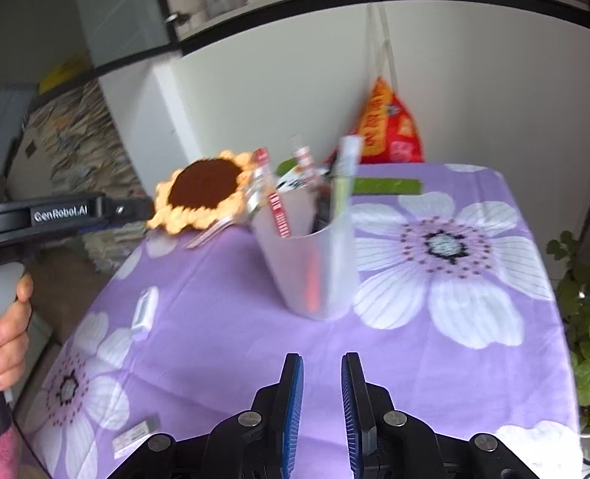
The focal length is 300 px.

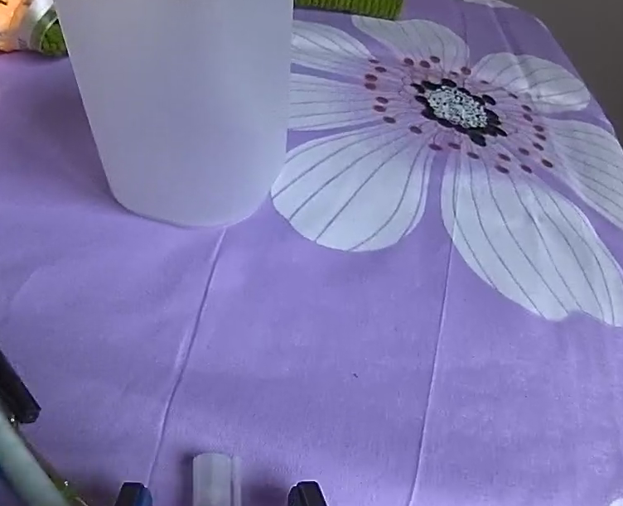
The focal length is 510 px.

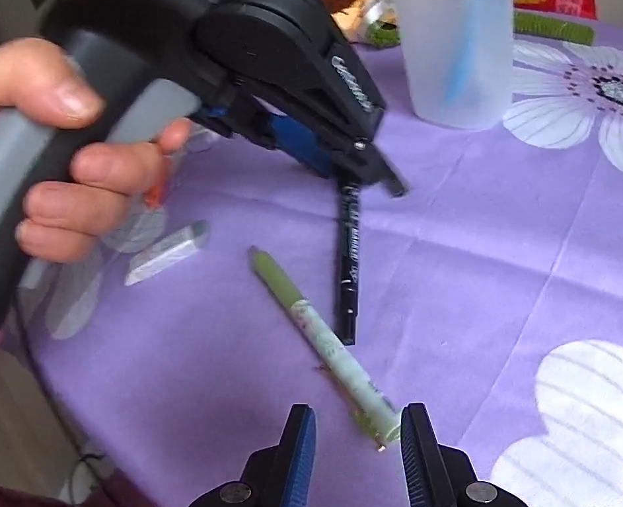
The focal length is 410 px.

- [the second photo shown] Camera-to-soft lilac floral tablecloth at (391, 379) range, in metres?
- ~0.150 m
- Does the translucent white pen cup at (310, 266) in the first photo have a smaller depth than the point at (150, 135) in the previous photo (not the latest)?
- No
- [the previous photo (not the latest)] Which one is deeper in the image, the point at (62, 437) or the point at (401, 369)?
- The point at (401, 369)
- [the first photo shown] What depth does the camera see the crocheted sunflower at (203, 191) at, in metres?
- ~0.423 m
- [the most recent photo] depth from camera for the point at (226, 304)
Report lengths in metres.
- ~0.205 m
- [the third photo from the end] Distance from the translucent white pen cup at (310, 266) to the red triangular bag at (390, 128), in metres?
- ~0.389 m
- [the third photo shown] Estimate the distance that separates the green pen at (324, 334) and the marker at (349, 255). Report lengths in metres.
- ~0.043 m
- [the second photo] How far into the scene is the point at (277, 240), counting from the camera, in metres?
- ~0.183 m
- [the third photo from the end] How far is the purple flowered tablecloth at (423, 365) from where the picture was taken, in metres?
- ~0.192 m
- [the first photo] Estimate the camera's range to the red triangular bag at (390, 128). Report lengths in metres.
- ~0.494 m
